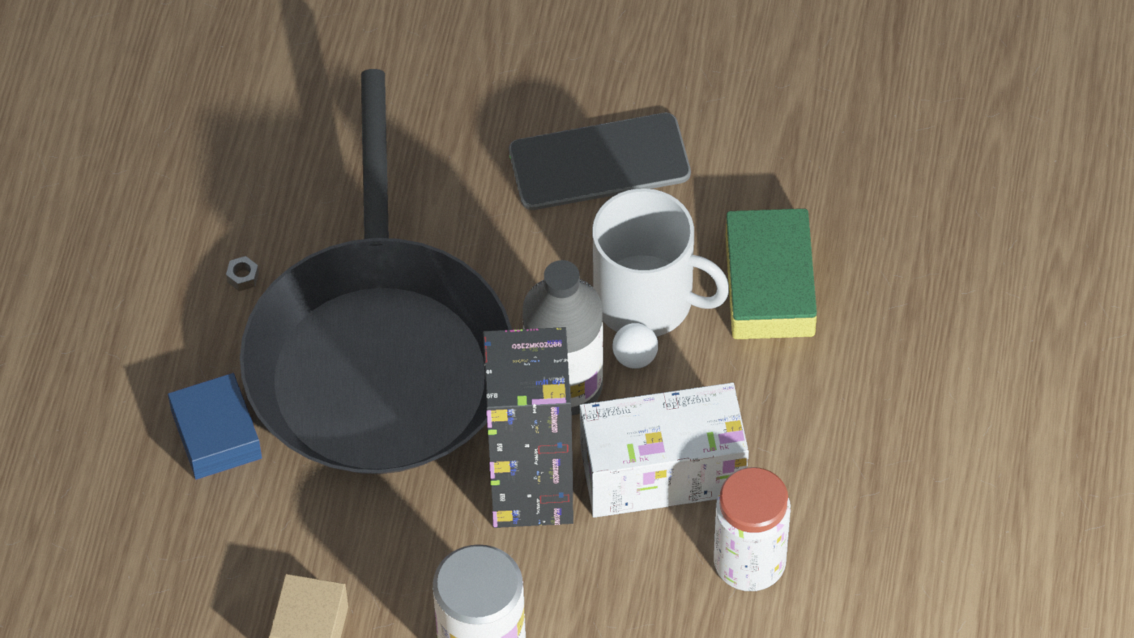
**Question:** From where this photo was taken, how far away is the box @ 661,448?
**Answer:** Around 3.16 metres

**Question:** From where this photo was taken, how far away is the spot at pixel 517,584?
**Answer:** Around 3.06 metres

**Question:** From where this photo was taken, how far away is the nut @ 239,266?
**Answer:** Around 3.35 metres

**Question:** From where this photo was taken, how far away is the can @ 479,594?
**Answer:** Around 3.05 metres

